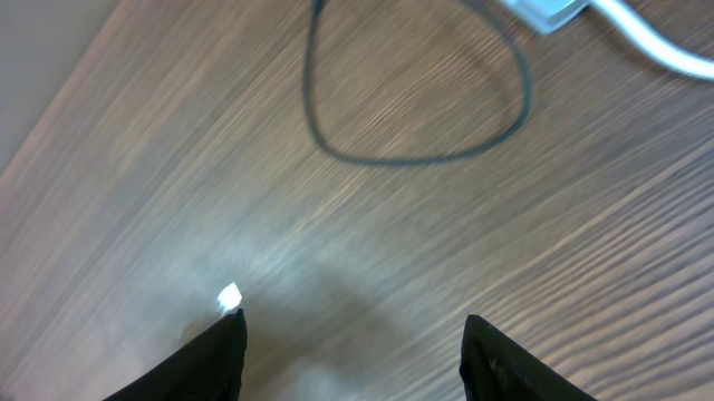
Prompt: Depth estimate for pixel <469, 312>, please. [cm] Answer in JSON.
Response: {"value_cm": 25.6}

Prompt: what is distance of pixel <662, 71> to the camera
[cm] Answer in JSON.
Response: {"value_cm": 22.0}

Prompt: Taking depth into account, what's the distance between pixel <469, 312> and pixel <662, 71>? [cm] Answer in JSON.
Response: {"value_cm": 19.5}

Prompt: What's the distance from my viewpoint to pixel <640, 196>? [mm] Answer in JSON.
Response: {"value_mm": 220}

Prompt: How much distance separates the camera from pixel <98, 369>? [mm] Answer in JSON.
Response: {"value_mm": 410}

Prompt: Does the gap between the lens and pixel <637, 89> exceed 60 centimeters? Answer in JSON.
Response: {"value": false}

